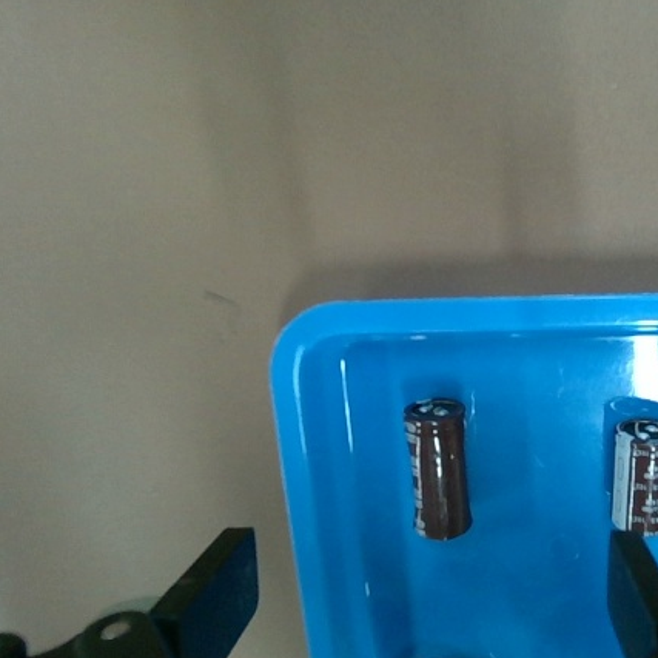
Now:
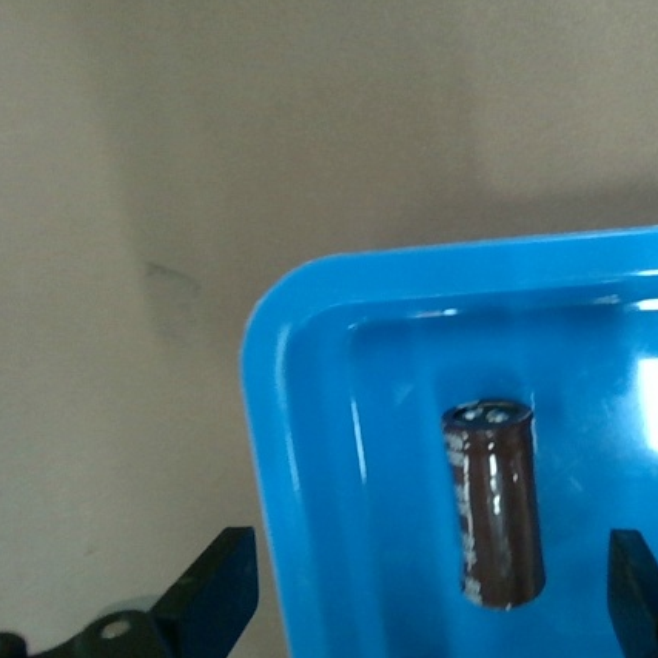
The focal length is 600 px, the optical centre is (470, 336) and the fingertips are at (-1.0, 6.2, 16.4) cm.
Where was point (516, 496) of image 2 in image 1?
[452, 465]
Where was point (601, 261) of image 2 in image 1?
[514, 316]
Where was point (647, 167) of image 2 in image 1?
[552, 246]
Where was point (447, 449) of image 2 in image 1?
[406, 431]
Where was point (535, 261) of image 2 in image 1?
[468, 314]
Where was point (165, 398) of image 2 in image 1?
[214, 385]
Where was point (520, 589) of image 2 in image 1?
[452, 527]
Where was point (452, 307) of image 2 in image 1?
[415, 337]
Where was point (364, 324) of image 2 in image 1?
[355, 343]
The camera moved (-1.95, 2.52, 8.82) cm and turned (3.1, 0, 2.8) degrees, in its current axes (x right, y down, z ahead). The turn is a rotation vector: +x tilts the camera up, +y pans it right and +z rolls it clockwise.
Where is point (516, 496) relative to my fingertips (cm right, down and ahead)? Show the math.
In image 1: (452, 465)
Lens distortion: small
With the camera's turn undone = (452, 465) rotated by (-3.1, 0, -2.8) degrees = (459, 500)
Parallax in x = 459 - 516 = -57 px
Pixels from centre = 459 - 470 = -11 px
Depth = (focal length · move right - pixels from centre · move ahead) / parallax = (600 · (-1.95) - (-11) · 8.82) / (-57) = (-1170 - (-97.02)) / (-57) = -1072.98 / (-57) = 18.8 cm
Right of the camera = (x - centre x) · depth / focal length = (516 - 470) · 18.8 / 600 = 1.4 cm
Down from the camera = (y - centre y) · depth / focal length = (496 - 336) · 18.8 / 600 = 5.0 cm
From the fingertips = (right, down, depth) - fingertips = (1.4, 5.0, 18.8) - (-1.0, 6.2, 16.4) = (2.4, -1.2, 2.4) cm
Between the fingers? no
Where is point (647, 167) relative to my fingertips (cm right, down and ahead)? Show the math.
In image 1: (552, 246)
Lens distortion: small
With the camera's turn undone = (552, 246) rotated by (-3.1, 0, -2.8) degrees = (548, 275)
Parallax in y = 275 - 167 = 108 px
Pixels from centre = 275 - 336 = -61 px
Depth = (focal length · move down - pixels from centre · move ahead) / parallax = (600 · 2.52 - (-61) · 8.82) / 108 = (1512 - (-538.02)) / 108 = 2050.02 / 108 = 19.0 cm
Right of the camera = (x - centre x) · depth / focal length = (647 - 470) · 19.0 / 600 = 5.6 cm
Down from the camera = (y - centre y) · depth / focal length = (167 - 336) · 19.0 / 600 = -5.4 cm
From the fingertips = (right, down, depth) - fingertips = (5.6, -5.4, 19.0) - (-1.0, 6.2, 16.4) = (6.6, -11.6, 2.6) cm
Between the fingers? no
